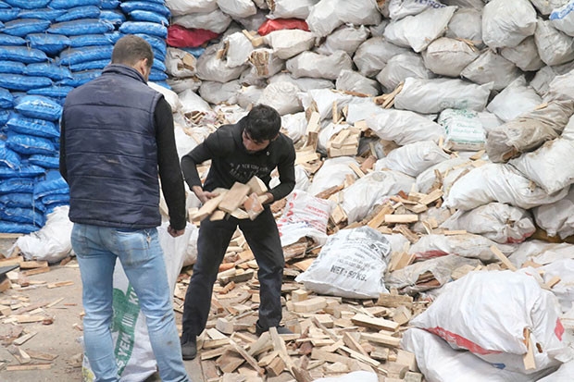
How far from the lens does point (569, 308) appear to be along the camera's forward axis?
3896 mm

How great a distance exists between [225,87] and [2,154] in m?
3.99

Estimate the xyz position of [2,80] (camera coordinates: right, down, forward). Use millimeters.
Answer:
(-2948, -1141, 6094)

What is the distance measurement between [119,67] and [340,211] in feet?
10.7

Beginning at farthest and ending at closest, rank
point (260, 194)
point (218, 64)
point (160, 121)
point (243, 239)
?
point (218, 64) → point (243, 239) → point (260, 194) → point (160, 121)

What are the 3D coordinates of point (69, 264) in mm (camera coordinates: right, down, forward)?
(-2084, 711, 5648)

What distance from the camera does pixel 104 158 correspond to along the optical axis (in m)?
2.74

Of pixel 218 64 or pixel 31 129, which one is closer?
pixel 31 129

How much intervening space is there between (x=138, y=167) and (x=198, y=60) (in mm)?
6739

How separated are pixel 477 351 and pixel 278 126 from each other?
5.40 feet

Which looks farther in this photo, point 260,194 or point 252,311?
point 252,311

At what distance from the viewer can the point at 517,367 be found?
309cm

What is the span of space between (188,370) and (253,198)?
1150 mm

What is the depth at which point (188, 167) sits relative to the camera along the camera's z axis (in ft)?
11.7

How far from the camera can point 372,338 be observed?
12.7 ft

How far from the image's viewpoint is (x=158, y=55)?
758 cm

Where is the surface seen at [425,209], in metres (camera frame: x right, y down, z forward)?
(1.31, 0.18, 5.57)

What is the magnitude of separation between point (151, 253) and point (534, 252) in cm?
327

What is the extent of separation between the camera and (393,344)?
381cm

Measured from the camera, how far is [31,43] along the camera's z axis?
20.7 feet

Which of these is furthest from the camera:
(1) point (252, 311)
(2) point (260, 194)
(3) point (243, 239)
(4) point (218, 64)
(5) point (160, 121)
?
(4) point (218, 64)

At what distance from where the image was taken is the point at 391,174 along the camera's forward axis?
6.09 m

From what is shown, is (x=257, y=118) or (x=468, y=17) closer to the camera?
(x=257, y=118)
